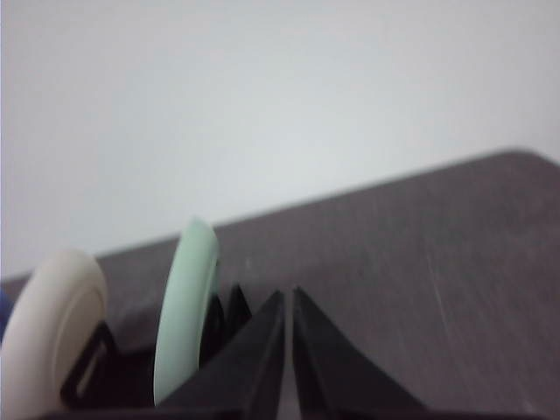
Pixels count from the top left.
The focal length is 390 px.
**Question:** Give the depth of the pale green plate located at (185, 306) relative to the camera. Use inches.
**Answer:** 12.7 inches.

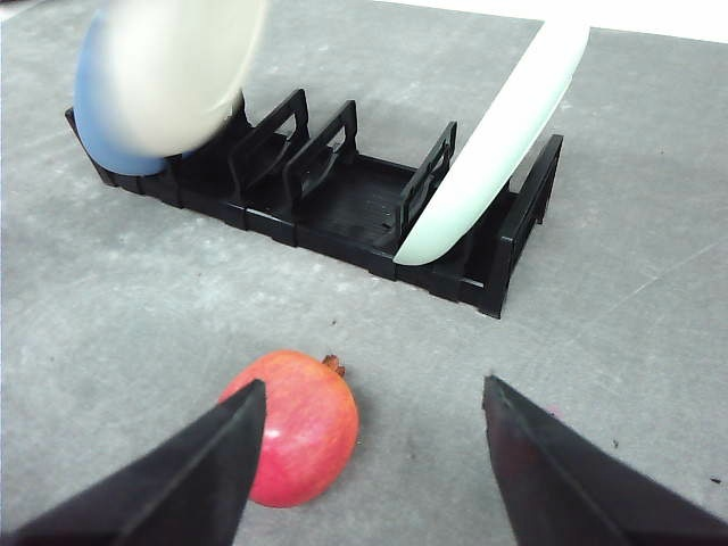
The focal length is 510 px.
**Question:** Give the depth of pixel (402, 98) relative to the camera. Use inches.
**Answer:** 22.0 inches.

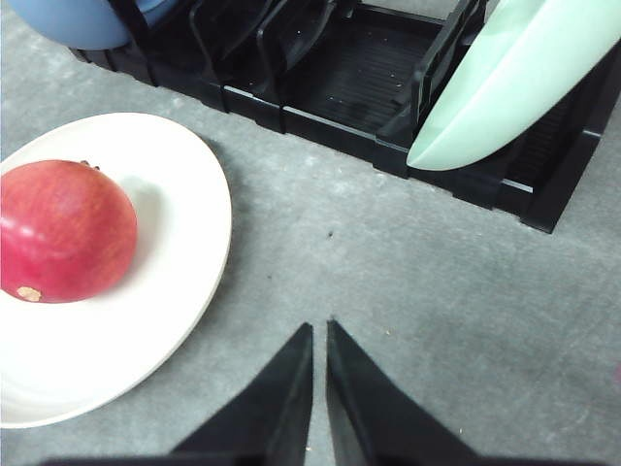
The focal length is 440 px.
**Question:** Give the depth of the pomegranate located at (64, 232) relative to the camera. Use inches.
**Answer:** 8.5 inches.

